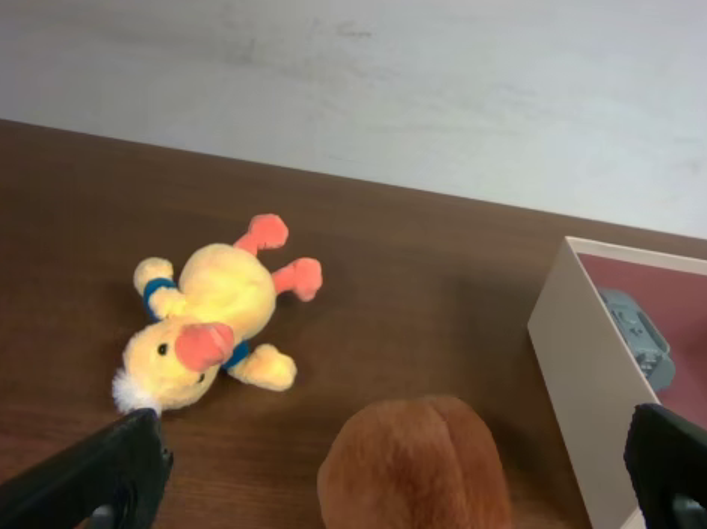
Which way, and how far, should the hand shift sideways to be centered on the brown plush? 0.004 metres to the right, approximately.
Along the approach direction, how far is the brown plush past the fingertips? Roughly 0.062 metres.
From the end effector's own viewpoint, up or down to point at the brown plush? Down, toward the brown plush.
